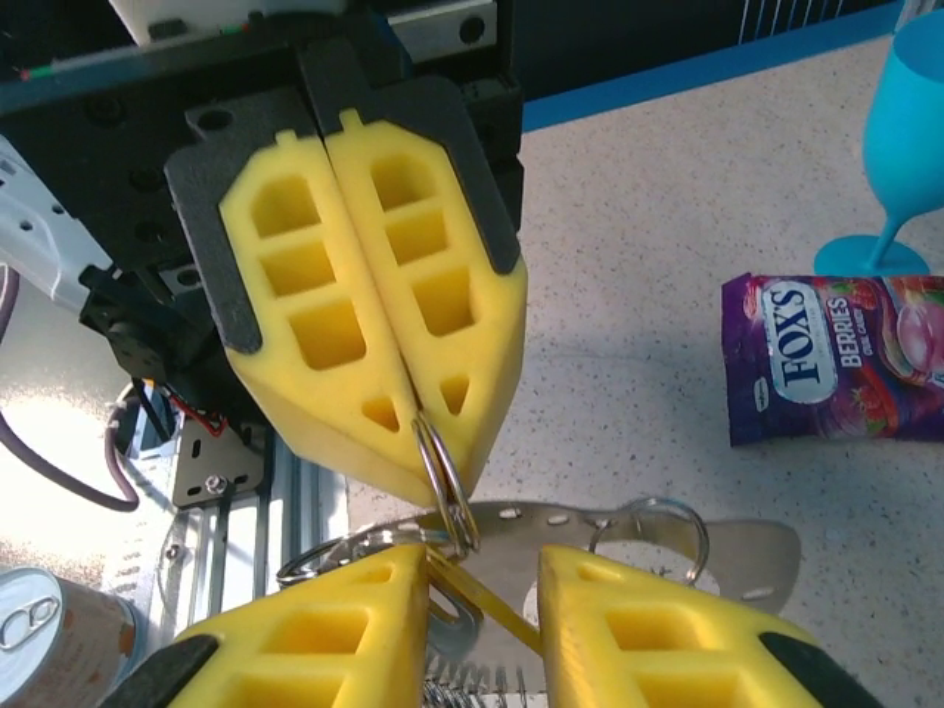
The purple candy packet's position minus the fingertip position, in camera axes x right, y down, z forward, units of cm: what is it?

(21.9, -3.6, 26.0)

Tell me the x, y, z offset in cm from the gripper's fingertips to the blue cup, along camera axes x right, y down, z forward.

(23.4, -15.2, 22.0)

